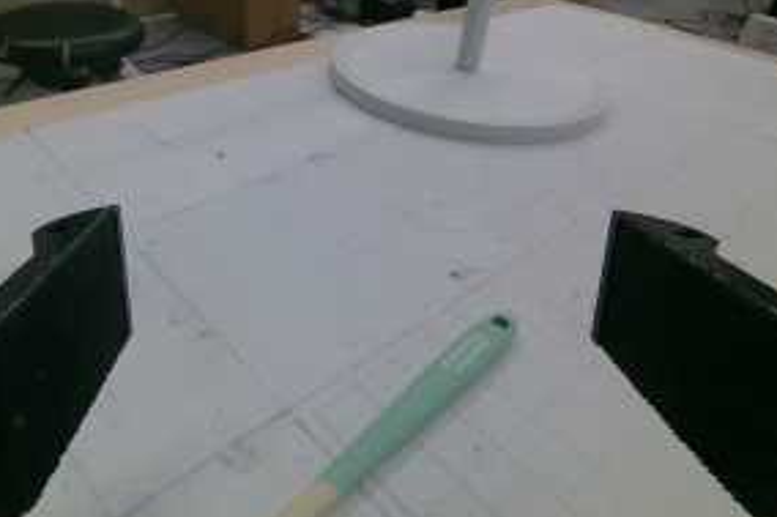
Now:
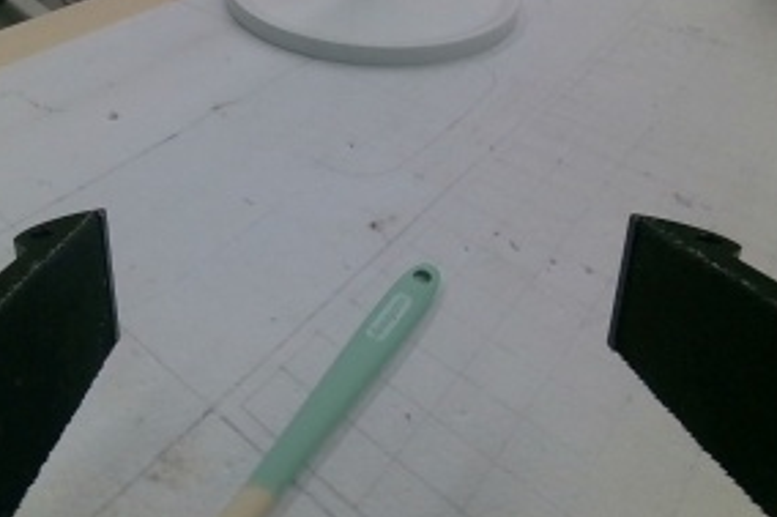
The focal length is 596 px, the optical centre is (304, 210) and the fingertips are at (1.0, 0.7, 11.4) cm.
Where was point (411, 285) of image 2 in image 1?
[489, 328]
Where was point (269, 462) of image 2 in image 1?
[337, 465]
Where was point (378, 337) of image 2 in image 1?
[454, 369]
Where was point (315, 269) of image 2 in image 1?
[396, 304]
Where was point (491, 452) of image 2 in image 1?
[561, 495]
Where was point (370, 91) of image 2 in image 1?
[459, 161]
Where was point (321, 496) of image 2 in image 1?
[386, 506]
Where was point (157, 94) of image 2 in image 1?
[261, 142]
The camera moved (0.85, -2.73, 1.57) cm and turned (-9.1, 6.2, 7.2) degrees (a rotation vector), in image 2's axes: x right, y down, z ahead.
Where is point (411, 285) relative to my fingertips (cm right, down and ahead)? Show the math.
Match in image 1: (489, 328)
Lens distortion: small
Corrected for the turn = (489, 328) rotated by (9.1, -6.2, -7.2) degrees = (425, 211)
Shift in y = 211 − 285 = -74 px
Pixels from centre = 211 − 210 = 1 px
Depth = (focal length × move down − pixels from centre × move ahead) ÷ shift = (596 × (-2.73) − 1 × 1.57) ÷ (-74) = (-1627.08 − 1.57) ÷ (-74) = -1628.65 ÷ (-74) = 22.0 cm
Right of the camera = (x − centre x) × depth ÷ focal length = (411 − 304) × 22.0 ÷ 596 = 3.9 cm
Down from the camera = (y − centre y) × depth ÷ focal length = (285 − 210) × 22.0 ÷ 596 = 2.8 cm
From the fingertips = (right, down, depth) − fingertips = (3.9, 2.8, 22.0) − (1.0, 0.7, 11.4) = (2.9, 2.1, 10.6) cm
Between the fingers? no
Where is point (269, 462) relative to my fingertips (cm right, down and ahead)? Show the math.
Match in image 1: (337, 465)
Lens distortion: small
Corrected for the turn = (337, 465) rotated by (9.1, -6.2, -7.2) degrees = (297, 357)
Shift in y = 357 − 462 = -105 px
Pixels from centre = 357 − 210 = 147 px
Depth = (focal length × move down − pixels from centre × move ahead) ÷ shift = (596 × (-2.73) − 147 × 1.57) ÷ (-105) = (-1627.08 − 230.79) ÷ (-105) = -1857.87 ÷ (-105) = 17.7 cm
Right of the camera = (x − centre x) × depth ÷ focal length = (269 − 304) × 17.7 ÷ 596 = -1.0 cm
Down from the camera = (y − centre y) × depth ÷ focal length = (462 − 210) × 17.7 ÷ 596 = 7.5 cm
From the fingertips = (right, down, depth) − fingertips = (-1.0, 7.5, 17.7) − (1.0, 0.7, 11.4) = (-2.0, 6.8, 6.3) cm
Between the fingers? no
